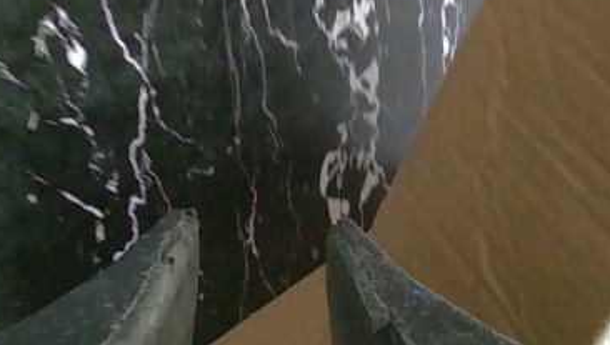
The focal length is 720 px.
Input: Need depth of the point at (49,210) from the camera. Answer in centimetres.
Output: 20.6 centimetres
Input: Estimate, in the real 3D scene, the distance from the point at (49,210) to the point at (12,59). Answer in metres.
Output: 0.045 metres
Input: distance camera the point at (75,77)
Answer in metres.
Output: 0.209 metres
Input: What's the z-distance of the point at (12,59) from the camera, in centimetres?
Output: 19.0 centimetres
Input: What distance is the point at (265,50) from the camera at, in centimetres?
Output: 28.1 centimetres
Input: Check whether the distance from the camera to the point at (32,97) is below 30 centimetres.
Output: Yes
